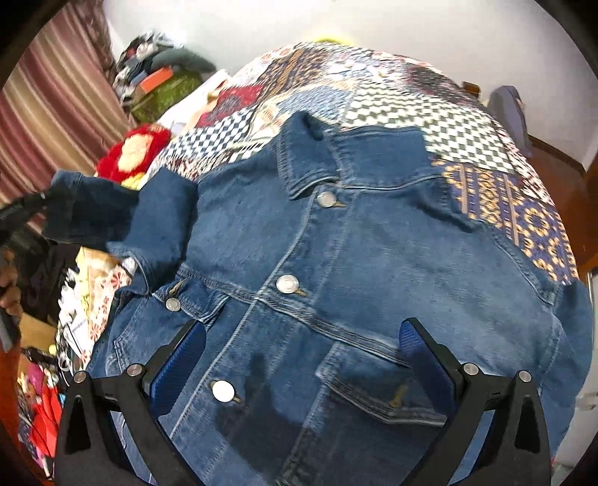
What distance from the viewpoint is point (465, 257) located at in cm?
17.1

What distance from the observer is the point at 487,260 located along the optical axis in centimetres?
16.2

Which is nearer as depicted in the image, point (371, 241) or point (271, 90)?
point (371, 241)

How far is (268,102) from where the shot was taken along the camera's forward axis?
355mm

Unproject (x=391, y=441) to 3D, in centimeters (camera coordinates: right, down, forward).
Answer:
(6.3, 13.4, 11.2)

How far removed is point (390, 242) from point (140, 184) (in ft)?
1.617

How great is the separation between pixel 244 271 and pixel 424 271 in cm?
16.4

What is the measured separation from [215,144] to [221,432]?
45.0cm

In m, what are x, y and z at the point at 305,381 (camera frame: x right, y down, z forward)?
(0.002, 0.095, 0.151)

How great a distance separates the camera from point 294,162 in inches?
9.23

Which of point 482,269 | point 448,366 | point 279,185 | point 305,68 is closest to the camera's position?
point 448,366

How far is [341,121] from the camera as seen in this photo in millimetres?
279

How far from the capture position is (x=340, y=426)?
0.127m

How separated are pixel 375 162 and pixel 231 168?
175 millimetres

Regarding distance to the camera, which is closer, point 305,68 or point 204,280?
point 204,280

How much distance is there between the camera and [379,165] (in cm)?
22.0

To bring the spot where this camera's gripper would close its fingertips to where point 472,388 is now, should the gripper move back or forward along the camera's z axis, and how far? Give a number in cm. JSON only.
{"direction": "back", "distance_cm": 7.8}

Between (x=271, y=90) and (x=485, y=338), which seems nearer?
(x=485, y=338)

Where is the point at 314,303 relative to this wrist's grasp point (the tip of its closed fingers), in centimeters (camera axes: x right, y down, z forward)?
(0.9, 0.5, 5.6)

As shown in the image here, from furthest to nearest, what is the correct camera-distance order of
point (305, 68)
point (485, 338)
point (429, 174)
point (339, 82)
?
point (305, 68) > point (339, 82) > point (429, 174) > point (485, 338)

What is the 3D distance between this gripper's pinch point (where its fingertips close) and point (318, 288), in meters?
0.065

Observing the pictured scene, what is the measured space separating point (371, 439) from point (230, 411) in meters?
0.103

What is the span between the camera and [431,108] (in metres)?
0.291

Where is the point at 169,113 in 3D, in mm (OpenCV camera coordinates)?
(-541, -570, 692)

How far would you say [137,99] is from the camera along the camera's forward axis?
0.951 metres

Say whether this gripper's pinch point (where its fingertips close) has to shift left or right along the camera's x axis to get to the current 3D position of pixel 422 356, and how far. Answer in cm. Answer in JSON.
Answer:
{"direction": "right", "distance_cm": 5.2}

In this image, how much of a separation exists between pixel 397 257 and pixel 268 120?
11.57 inches
